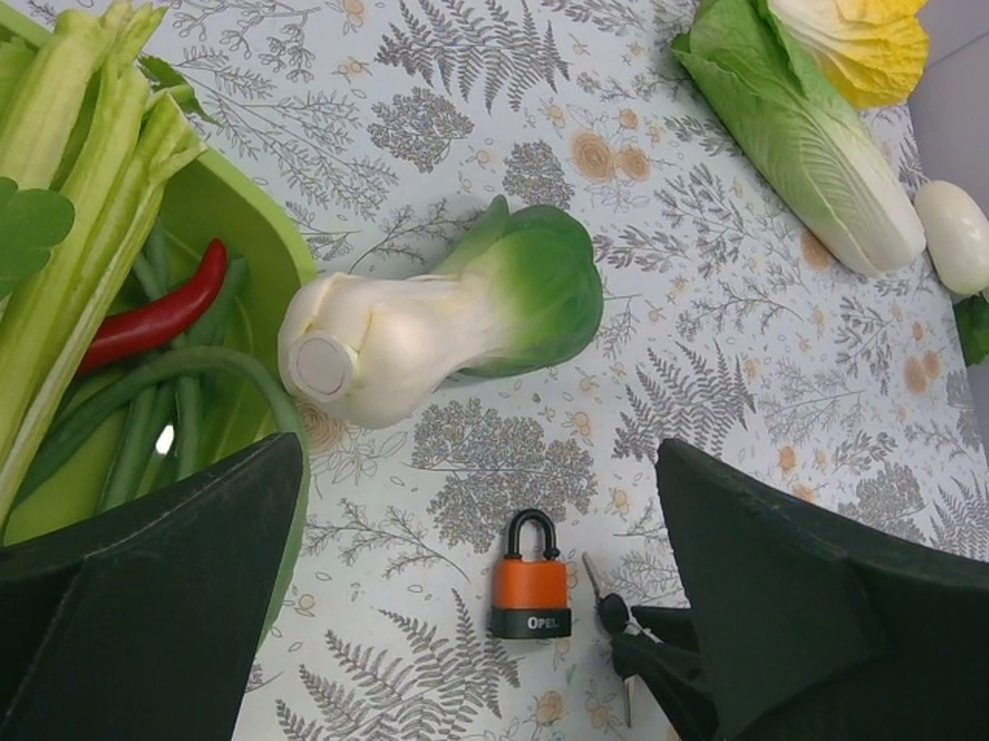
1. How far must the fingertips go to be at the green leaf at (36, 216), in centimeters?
It measures 15.0 centimeters.
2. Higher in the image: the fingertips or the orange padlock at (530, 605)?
The fingertips are higher in the image.
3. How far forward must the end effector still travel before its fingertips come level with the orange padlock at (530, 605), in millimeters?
The orange padlock at (530, 605): 36 millimeters.
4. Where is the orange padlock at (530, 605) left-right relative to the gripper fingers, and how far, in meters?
Something like 0.028 meters to the right.
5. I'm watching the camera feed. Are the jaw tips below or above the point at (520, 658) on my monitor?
In the picture, the jaw tips are above the point at (520, 658).
